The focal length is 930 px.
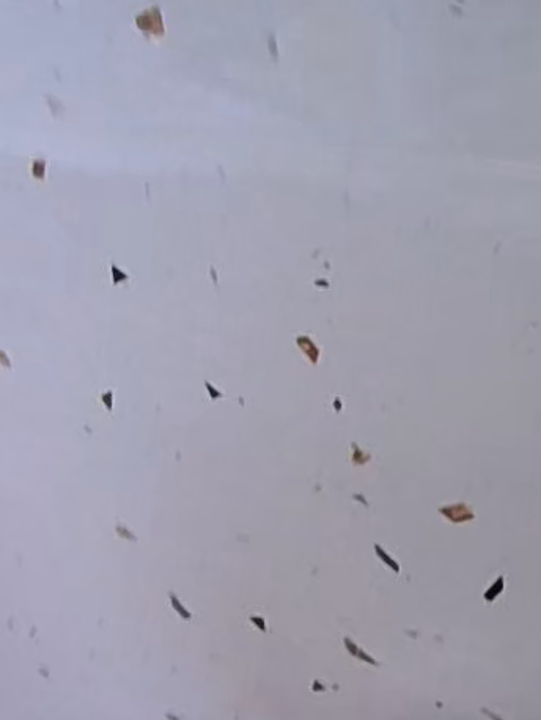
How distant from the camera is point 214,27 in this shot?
303 mm

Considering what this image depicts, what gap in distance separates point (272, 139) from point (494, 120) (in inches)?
3.07

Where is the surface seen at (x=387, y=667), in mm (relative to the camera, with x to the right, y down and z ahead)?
(54, 141, 426)

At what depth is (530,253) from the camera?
28.4 centimetres

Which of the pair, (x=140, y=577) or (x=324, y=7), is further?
(x=140, y=577)

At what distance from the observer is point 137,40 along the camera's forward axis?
1.058 feet

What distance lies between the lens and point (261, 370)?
1.220ft

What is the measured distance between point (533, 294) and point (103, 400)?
0.224m

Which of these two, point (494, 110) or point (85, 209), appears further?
point (85, 209)

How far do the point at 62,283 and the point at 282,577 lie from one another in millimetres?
169

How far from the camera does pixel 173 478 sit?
443 millimetres

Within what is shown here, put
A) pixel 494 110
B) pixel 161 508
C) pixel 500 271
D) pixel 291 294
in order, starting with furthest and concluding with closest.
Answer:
1. pixel 161 508
2. pixel 291 294
3. pixel 500 271
4. pixel 494 110

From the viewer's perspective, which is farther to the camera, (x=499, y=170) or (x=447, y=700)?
(x=447, y=700)

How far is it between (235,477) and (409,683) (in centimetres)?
12.3

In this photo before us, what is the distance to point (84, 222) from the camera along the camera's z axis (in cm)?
38.6

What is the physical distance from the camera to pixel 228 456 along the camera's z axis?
41.0 centimetres

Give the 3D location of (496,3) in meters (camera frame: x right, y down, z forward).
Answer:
(0.061, -0.097, 0.251)

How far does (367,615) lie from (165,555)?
11.6 centimetres

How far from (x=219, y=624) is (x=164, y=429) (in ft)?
0.403

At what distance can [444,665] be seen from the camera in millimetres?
406

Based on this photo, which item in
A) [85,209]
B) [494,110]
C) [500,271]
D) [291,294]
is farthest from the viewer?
[85,209]

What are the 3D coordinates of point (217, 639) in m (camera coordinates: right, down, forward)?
(-0.028, 0.148, 0.493)

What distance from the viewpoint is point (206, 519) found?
1.457 feet
